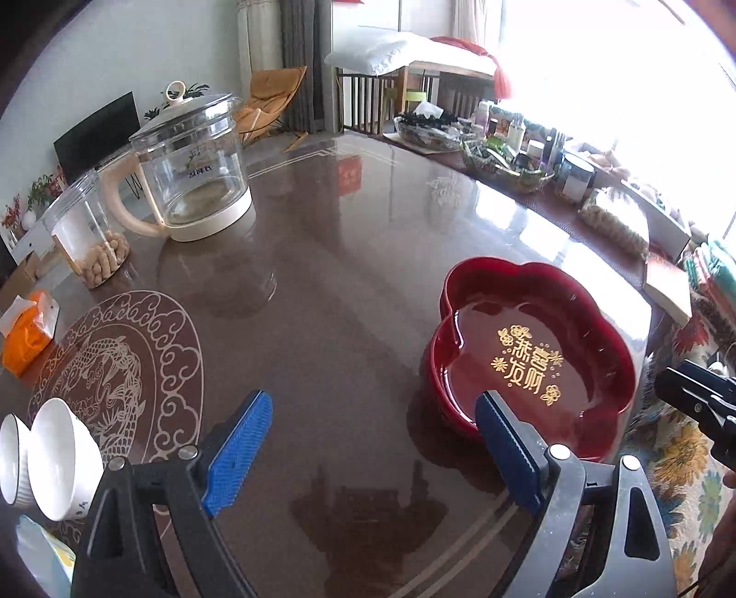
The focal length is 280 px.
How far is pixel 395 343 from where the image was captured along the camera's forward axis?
0.24 meters

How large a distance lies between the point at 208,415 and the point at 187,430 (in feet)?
0.08

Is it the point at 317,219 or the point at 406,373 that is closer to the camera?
the point at 406,373

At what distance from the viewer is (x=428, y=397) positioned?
20.6 centimetres

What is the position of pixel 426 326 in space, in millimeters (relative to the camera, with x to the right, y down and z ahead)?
(48, 9, 247)

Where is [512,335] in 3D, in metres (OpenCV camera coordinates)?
(0.115, 0.016, 0.213)

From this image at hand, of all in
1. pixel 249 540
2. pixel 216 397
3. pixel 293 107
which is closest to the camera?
pixel 249 540

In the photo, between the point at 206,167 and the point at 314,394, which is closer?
the point at 314,394

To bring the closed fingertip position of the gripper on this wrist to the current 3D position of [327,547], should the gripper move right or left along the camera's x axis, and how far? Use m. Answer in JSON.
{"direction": "left", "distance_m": 0.029}

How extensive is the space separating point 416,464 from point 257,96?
8.020 feet

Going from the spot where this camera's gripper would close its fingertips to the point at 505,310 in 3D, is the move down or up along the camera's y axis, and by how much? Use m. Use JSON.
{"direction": "up", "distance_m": 0.040}

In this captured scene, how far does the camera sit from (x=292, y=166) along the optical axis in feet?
1.53

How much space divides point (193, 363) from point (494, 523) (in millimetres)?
276

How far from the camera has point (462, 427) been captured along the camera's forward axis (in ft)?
0.49

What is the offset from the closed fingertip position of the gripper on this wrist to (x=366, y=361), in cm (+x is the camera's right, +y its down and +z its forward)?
(-0.4, 0.2, 9.5)

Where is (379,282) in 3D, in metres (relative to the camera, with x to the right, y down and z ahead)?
(0.007, -0.034, 0.279)

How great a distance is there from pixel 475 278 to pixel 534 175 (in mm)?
470

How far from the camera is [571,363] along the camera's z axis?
0.20m

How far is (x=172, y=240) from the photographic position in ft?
1.09

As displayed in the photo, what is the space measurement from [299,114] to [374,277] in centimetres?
249.1

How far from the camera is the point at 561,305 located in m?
0.22

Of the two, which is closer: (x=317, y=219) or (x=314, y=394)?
(x=314, y=394)

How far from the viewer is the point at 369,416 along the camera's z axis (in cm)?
19.6

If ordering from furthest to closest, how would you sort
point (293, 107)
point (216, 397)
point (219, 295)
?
point (293, 107)
point (219, 295)
point (216, 397)

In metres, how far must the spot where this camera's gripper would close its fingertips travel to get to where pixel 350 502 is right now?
0.09

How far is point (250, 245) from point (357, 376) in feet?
0.71

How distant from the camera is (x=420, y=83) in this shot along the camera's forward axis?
197.3 cm
